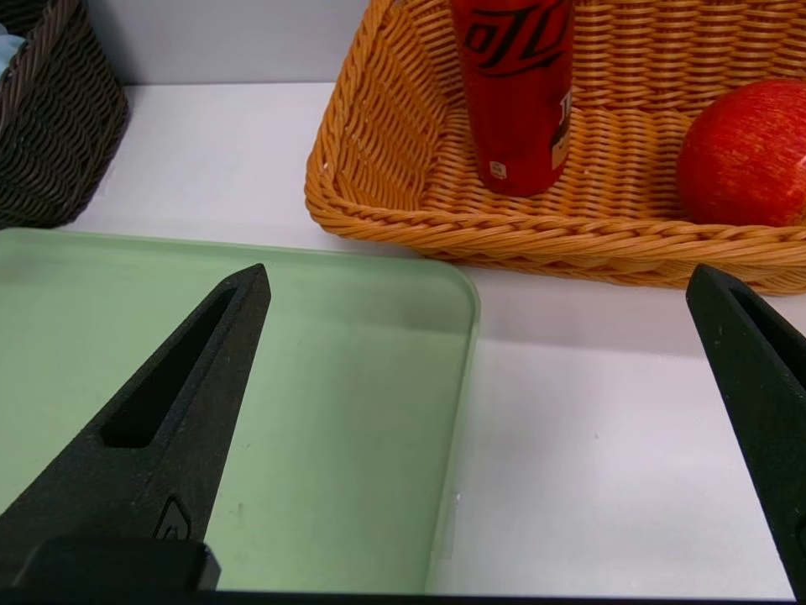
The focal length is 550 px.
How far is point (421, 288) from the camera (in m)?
0.33
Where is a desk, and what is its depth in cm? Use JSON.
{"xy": [601, 438], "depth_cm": 27.3}
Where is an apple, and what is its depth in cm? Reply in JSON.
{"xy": [773, 155], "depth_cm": 24.3}
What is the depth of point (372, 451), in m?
0.29
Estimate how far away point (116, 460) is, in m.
0.07
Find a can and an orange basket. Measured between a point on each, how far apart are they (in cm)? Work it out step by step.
Can: pixel (517, 101), depth ~ 28.3 cm
Orange basket: pixel (391, 169), depth ~ 32.7 cm
Offset across the image ~ 7.3 cm
Depth offset = 32.7 - 28.3 = 4.4 cm
Straight-line distance = sqrt(offset across the image**2 + depth offset**2) = sqrt(7.3**2 + 4.4**2) = 8.5 cm
